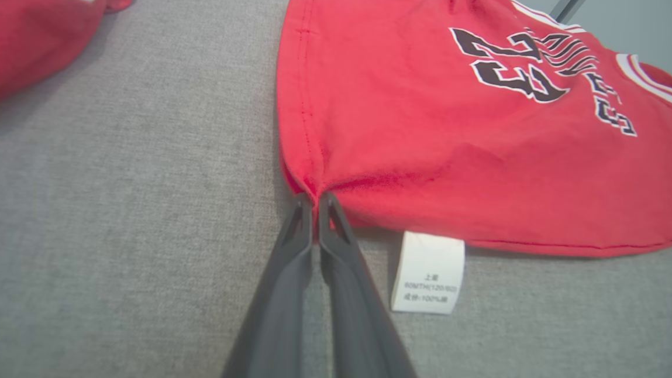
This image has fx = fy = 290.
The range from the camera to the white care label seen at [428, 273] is 4.5 inches.
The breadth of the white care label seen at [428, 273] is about 1.1 inches.
